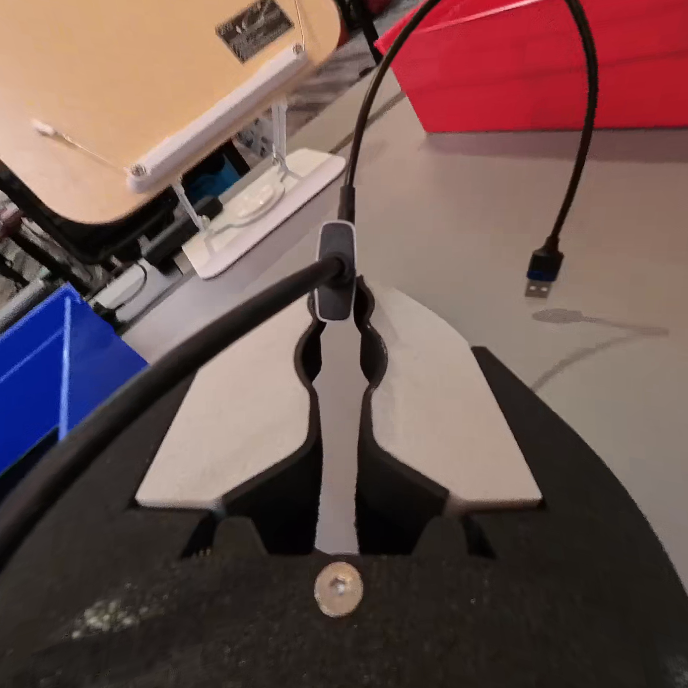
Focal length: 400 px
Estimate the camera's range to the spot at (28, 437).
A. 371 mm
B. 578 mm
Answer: A. 371 mm
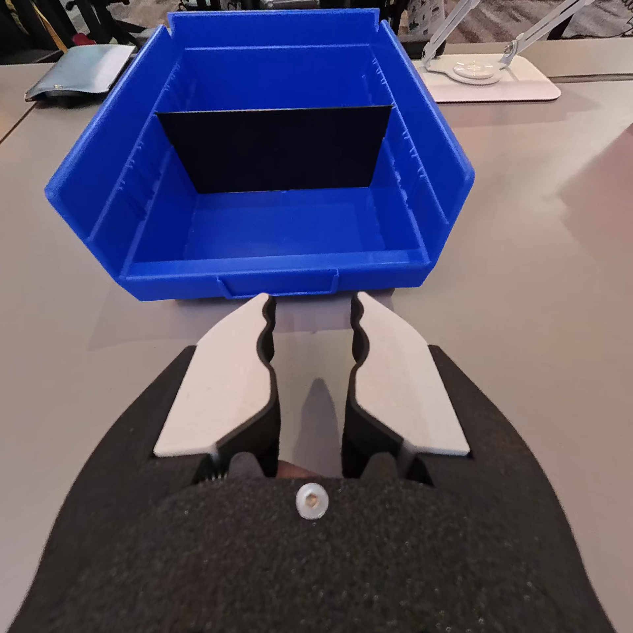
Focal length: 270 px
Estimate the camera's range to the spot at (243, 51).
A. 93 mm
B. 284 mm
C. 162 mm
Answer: B. 284 mm
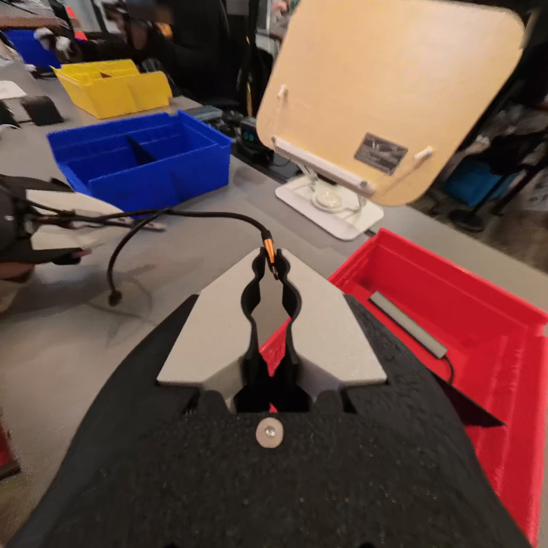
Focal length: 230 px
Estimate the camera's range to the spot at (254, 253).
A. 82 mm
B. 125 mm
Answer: B. 125 mm
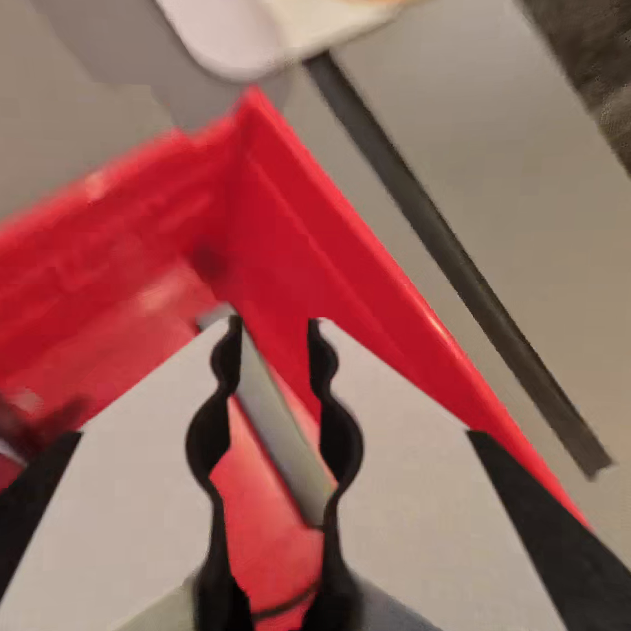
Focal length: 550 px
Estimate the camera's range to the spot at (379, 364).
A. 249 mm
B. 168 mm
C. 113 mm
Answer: C. 113 mm
